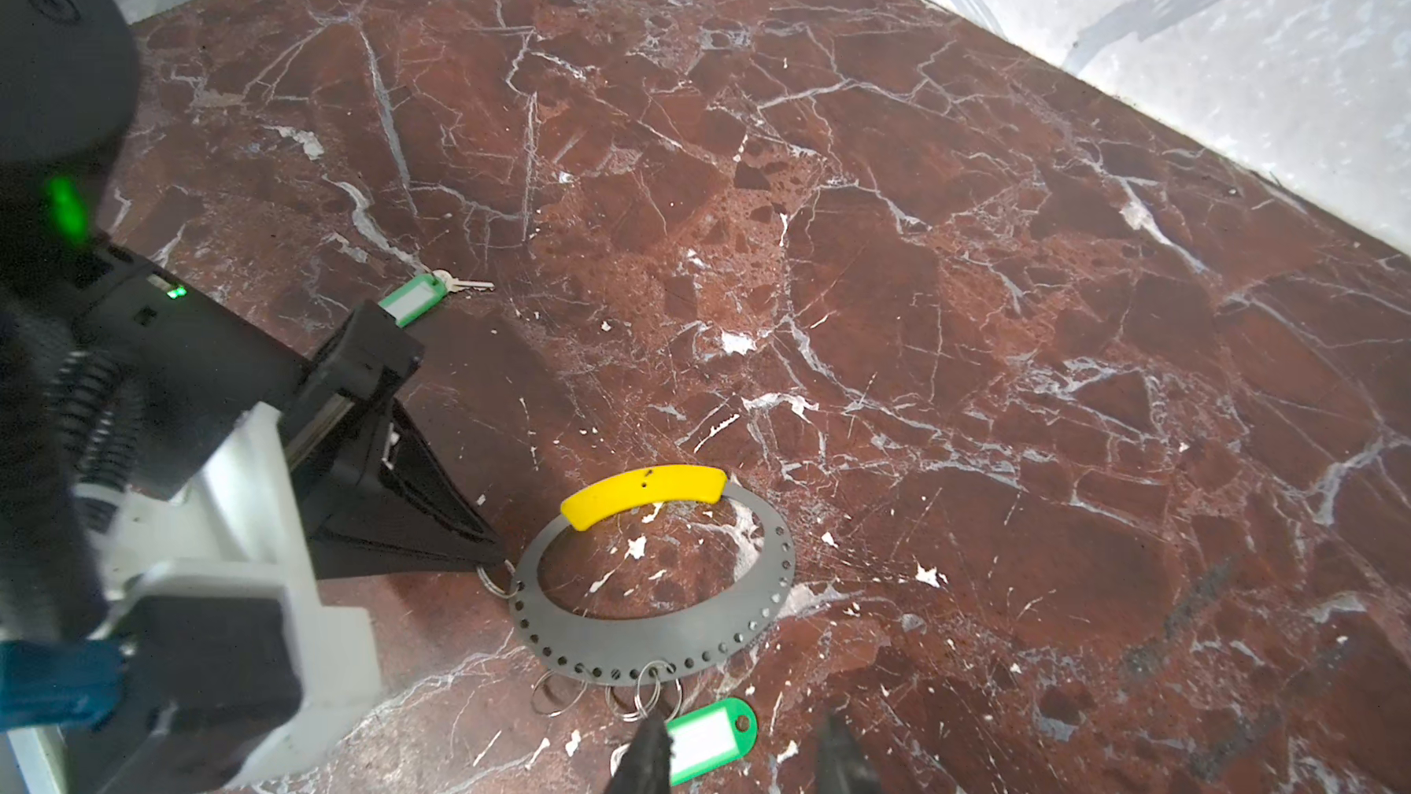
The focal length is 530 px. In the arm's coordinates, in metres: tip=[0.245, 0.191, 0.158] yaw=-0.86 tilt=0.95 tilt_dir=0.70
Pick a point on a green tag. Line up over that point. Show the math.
Green tag: pixel (711, 741)
Spot straight below the gripper: (725, 737)
Gap right in the picture: about -0.006 m
Gap up in the picture: about -0.001 m
Picture right, in the arm's axes = (cos(yaw), sin(yaw)) = (cos(-0.86), sin(-0.86)) = (0.652, -0.758)
Picture up, in the arm's axes = (-sin(yaw), cos(yaw)) = (0.758, 0.652)
Move = gap right * picture right + gap up * picture up = -0.006 * (0.652, -0.758) + (-0.001) * (0.758, 0.652) = (-0.005, 0.004) m
Target = tip + move = (0.245, 0.191) + (-0.005, 0.004) = (0.240, 0.195) m
Length of the move = sqrt((-0.005)^2 + 0.004^2) = 0.006 m
Already lined up (within 0.02 m)? 0.006 < 0.02, so yes
